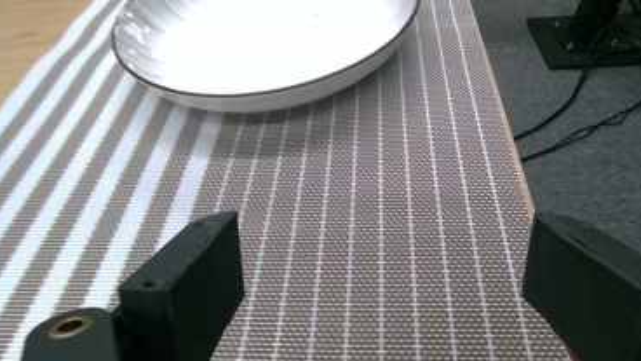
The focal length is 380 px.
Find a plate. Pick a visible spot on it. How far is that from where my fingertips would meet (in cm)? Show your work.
Where the fingertips would meet: at (382, 231), depth ~ 11.2 cm
Plate: at (232, 56), depth ~ 24.1 cm
Ahead = object depth - fingertip depth = 24.1 - 11.2 = 12.9 cm
Right of the fingertips ~ -8.6 cm
Down from the fingertips ~ -10.4 cm
Total distance = sqrt(ahead**2 + right**2 + down**2) = sqrt(12.9**2 + (-8.6)**2 + (-10.4)**2) = 18.7 cm
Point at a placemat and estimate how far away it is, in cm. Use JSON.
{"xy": [368, 178], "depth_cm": 18.2}
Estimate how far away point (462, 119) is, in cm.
20.1
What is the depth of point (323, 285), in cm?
15.2
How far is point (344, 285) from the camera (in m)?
0.151
